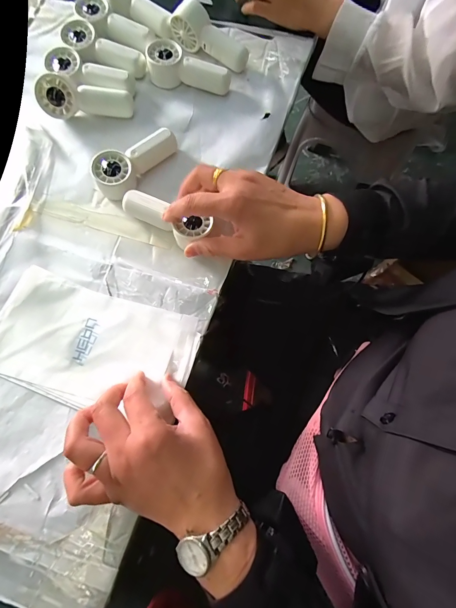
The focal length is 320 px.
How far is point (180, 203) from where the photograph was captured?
1.027ft

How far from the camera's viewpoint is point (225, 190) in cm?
29.9

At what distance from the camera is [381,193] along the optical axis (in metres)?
0.311

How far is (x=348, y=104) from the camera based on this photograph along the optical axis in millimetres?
605

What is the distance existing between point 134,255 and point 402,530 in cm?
33.8

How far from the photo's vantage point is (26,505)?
0.306 metres

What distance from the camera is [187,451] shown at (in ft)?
0.831

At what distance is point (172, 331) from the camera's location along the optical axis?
34.3 centimetres

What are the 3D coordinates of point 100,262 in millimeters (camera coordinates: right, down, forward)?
(-148, -48, 369)

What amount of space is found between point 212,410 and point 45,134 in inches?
32.95

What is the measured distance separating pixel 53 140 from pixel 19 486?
40.4 centimetres

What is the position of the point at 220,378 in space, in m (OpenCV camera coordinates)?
(-0.025, 0.244, 1.042)

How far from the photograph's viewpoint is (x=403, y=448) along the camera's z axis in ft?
0.667

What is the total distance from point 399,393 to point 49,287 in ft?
1.179

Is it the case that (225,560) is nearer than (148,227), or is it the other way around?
(225,560)

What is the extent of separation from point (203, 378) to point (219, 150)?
76.4 cm

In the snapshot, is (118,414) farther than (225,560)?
Yes

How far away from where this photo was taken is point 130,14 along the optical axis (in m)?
0.445

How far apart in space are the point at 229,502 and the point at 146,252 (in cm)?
26.8

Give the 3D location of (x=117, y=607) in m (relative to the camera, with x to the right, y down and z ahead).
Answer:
(-0.295, 0.810, 0.847)

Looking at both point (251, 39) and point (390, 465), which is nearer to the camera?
point (390, 465)

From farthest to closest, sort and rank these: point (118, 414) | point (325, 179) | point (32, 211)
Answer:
point (325, 179) → point (32, 211) → point (118, 414)

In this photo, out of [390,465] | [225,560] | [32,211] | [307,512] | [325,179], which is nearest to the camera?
[390,465]
